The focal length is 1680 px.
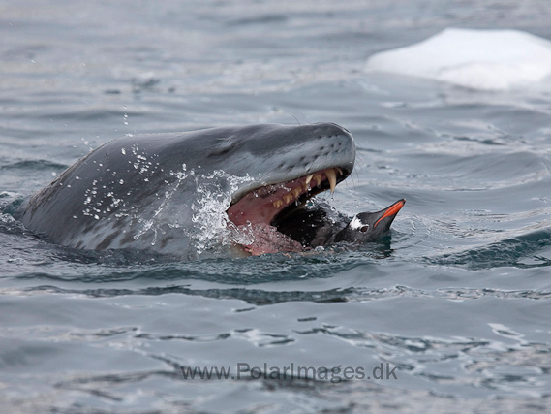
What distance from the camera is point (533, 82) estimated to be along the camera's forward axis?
2352cm

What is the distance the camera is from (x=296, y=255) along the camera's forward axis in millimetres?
10546

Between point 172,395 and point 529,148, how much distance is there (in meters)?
11.0

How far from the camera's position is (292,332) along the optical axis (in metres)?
8.62

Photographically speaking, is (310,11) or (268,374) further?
(310,11)

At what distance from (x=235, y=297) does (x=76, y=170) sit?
79.9 inches

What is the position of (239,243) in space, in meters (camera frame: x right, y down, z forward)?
(-0.22, 0.22, 10.22)

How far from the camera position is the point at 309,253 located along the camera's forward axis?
10.7 metres

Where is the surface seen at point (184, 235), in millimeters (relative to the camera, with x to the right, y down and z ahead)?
(-543, 168, 10033)

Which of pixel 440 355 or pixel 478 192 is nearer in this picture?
pixel 440 355

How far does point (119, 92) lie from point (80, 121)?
2856 mm

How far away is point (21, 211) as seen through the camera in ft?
38.7

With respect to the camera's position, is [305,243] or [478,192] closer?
[305,243]

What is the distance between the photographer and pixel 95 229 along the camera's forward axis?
10262 mm

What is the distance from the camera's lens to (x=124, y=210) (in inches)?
401

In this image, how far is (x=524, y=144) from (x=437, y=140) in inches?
48.1

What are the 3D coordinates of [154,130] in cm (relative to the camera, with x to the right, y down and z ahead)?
(-139, -88, 1932)

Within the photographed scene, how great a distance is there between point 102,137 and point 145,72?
6.47 meters

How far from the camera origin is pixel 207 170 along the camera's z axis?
402 inches

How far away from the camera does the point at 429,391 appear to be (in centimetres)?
746

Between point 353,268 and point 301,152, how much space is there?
949mm

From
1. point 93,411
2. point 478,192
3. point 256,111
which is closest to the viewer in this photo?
point 93,411

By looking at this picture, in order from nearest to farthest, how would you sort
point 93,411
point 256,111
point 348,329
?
1. point 93,411
2. point 348,329
3. point 256,111
